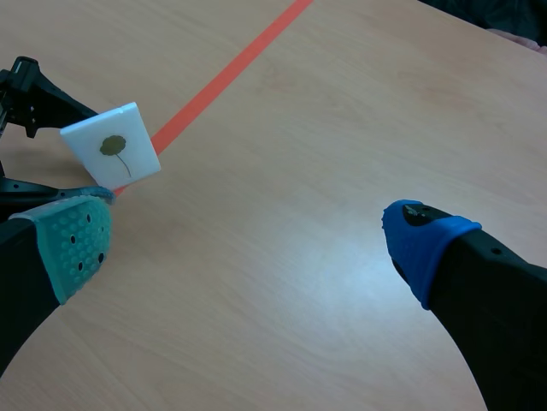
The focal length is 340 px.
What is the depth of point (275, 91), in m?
0.398
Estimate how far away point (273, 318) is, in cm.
27.7
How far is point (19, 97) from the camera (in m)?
0.240
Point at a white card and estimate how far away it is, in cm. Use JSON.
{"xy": [111, 143], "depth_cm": 25.8}
